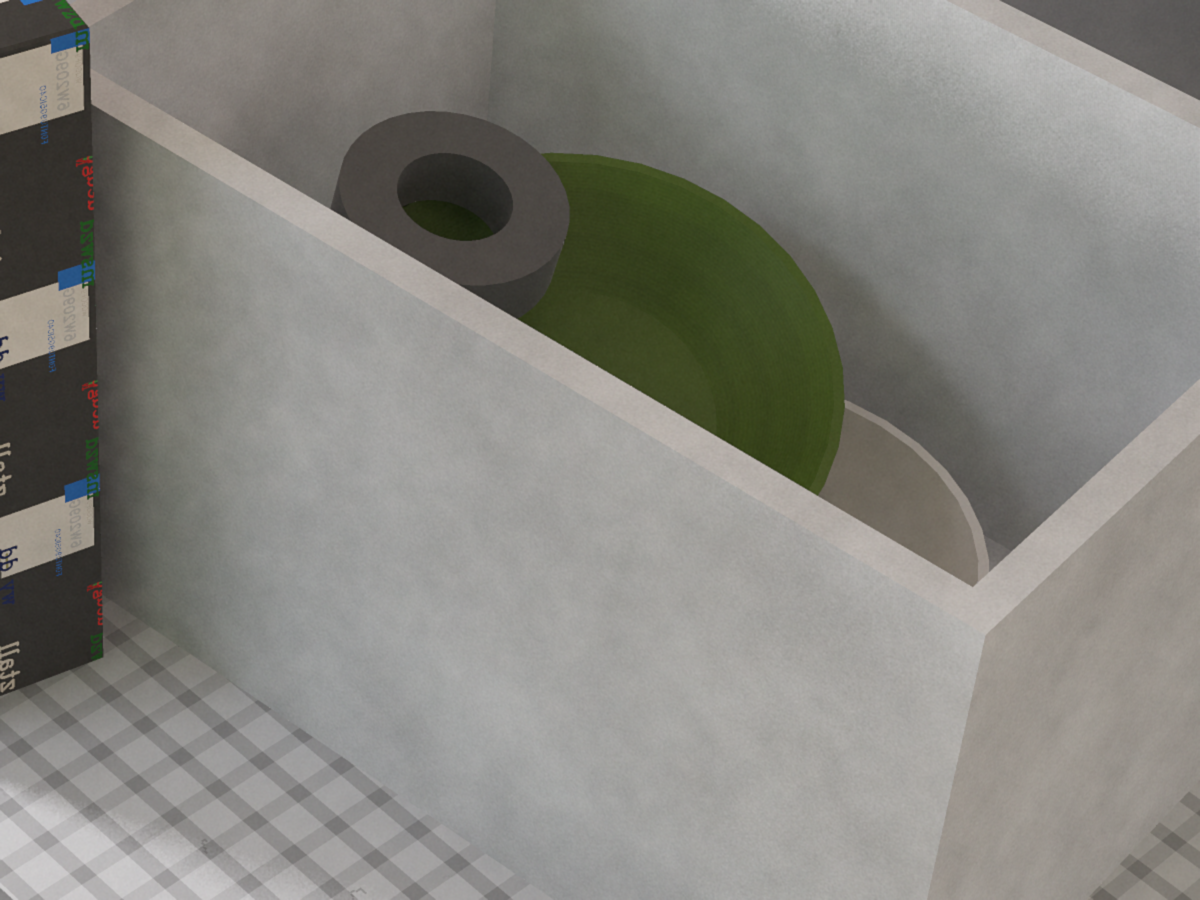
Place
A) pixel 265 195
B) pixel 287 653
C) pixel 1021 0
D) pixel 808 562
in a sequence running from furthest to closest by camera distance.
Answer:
pixel 1021 0, pixel 287 653, pixel 265 195, pixel 808 562

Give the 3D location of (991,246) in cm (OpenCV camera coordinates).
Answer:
(10.7, -5.6, 94.9)

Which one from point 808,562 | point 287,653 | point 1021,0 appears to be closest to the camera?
point 808,562

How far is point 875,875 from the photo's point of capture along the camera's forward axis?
31.74 inches

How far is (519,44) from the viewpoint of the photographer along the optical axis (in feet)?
3.383

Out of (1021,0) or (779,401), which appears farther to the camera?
(1021,0)

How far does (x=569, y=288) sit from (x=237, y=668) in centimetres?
14.2

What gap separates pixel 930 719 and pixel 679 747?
0.085m

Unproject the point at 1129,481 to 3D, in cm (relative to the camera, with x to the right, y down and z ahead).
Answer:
(11.9, 0.7, 78.0)

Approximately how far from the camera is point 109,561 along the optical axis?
37.59 inches

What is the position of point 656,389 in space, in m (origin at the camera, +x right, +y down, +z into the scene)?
(0.016, -0.017, 0.961)

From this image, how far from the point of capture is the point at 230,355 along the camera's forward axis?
2.847 feet

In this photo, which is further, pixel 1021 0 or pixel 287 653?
pixel 1021 0

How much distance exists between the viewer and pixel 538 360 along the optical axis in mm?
794

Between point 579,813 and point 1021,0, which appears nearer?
point 579,813

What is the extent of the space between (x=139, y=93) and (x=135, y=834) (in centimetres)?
19.3

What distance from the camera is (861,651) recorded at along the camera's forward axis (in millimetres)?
769

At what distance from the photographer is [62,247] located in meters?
0.844

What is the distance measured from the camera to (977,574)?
0.941 m

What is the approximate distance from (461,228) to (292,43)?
0.227 feet

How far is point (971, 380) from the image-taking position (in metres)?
0.980

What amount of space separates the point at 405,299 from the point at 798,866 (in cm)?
16.3

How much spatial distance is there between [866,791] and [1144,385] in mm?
195
